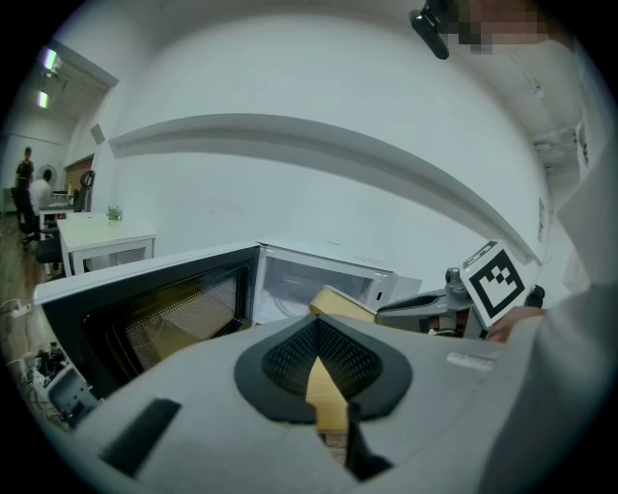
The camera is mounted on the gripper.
Q: the depth at the spot at pixel <401, 141>?
A: Roughly 501 mm.
Q: camera distance: the spot at pixel <396, 132> less than the spot at pixel <396, 236>?
A: Yes
Q: From where this photo was taken, how far away is the spot at pixel <325, 179>?
A: 684 mm.
Q: How far into the scene is the spot at pixel <304, 271>, counting from the camera?
A: Depth: 643 mm.
Q: I want to know how far the spot at pixel <324, 181> is from the camera.
A: 685 mm or so.
Q: Find the depth of the spot at pixel <436, 235>.
A: The camera is 713 mm from the spot at pixel <436, 235>.
Q: Work out how far the spot at pixel <436, 235> is from the spot at pixel <401, 141>.
A: About 578 mm, straight-line.
